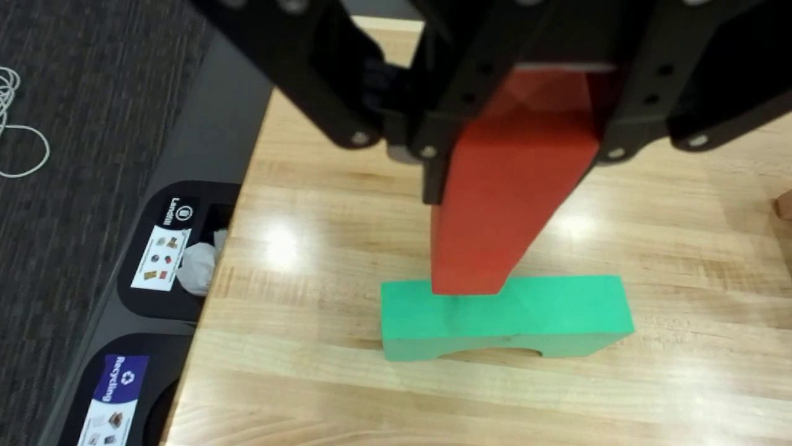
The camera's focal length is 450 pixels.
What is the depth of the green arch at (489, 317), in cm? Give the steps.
Actual size ≈ 13.1 cm
Opposite edges: (381, 320), (630, 314)
Apparent size = √((630 - 381)² + (320 - 314)²) = 249 px
Distance from the camera = focal length · actual size / apparent size = 450 · 13.1 / 249 = 23.7 cm
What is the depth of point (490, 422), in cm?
27.0
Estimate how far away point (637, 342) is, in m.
0.29
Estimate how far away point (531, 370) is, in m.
0.28
